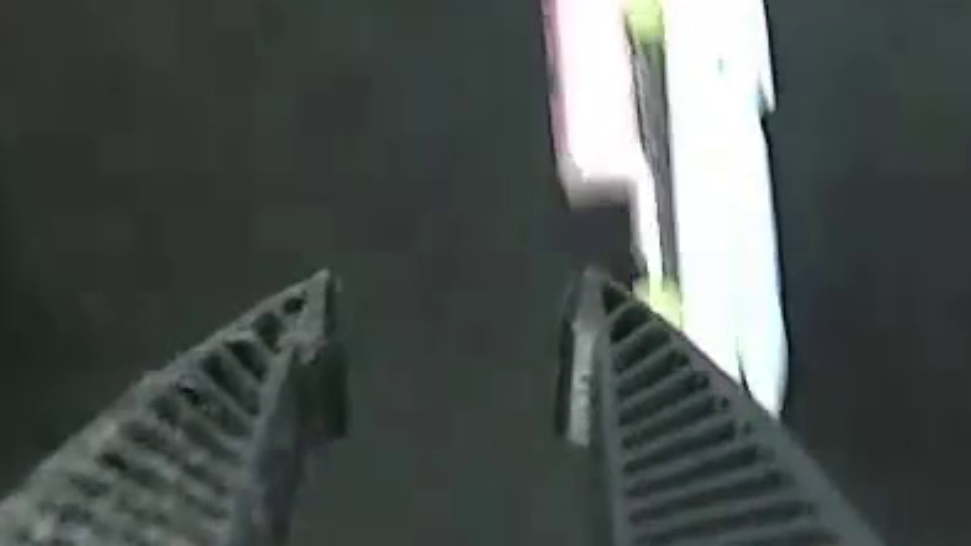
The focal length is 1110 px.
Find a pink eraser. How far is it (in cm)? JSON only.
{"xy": [591, 119], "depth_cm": 28.0}
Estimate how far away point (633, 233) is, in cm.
26.8
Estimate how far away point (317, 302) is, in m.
0.12
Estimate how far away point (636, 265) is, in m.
0.27
